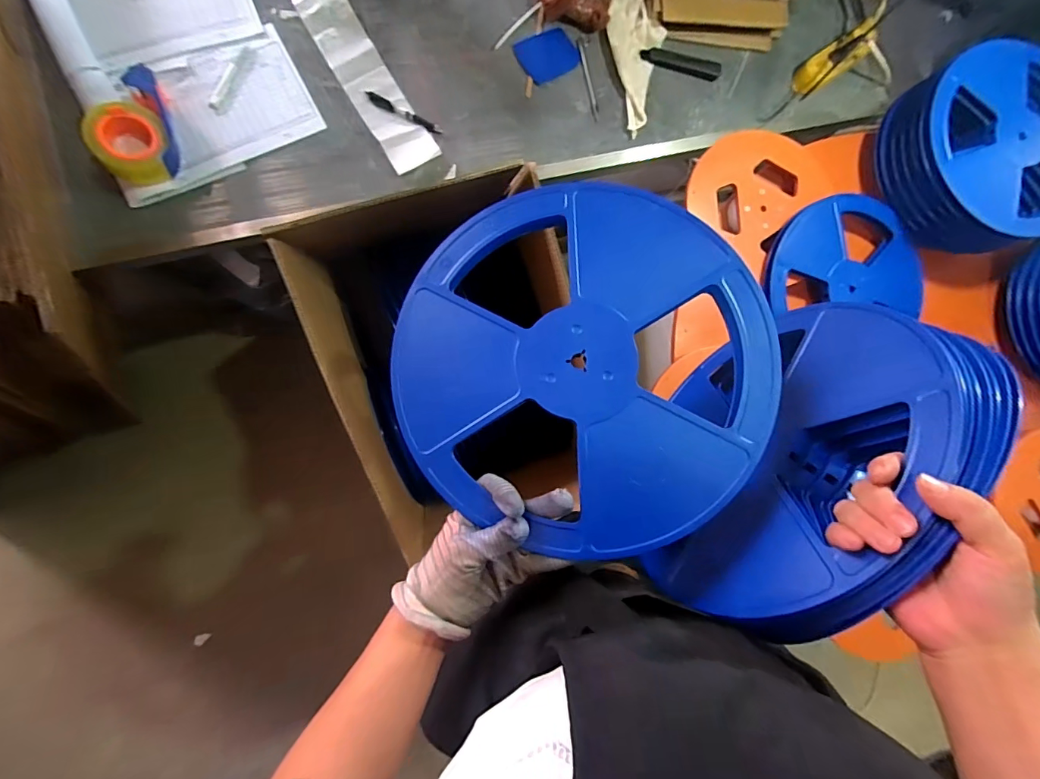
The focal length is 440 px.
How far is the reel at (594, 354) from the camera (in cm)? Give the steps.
Edges: (391, 371), (780, 371)
Physical size: about 33.3 cm
Apparent size = 780 - 391 = 389 px
Depth = focal length * physical size / apparent size = 440 * 33.3 / 389 = 37.7 cm
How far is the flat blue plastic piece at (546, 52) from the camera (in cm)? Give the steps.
Edges: (520, 67), (573, 41)
Physical size: about 10.6 cm
Apparent size = sqrt((573 - 520)^2 + (67 - 41)^2) = 59 px
Depth = focal length * physical size / apparent size = 440 * 10.6 / 59 = 79.1 cm
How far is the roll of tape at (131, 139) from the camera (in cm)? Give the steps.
Edges: (82, 137), (166, 137)
Physical size: about 12.7 cm
Apparent size = 166 - 82 = 84 px
Depth = focal length * physical size / apparent size = 440 * 12.7 / 84 = 66.5 cm
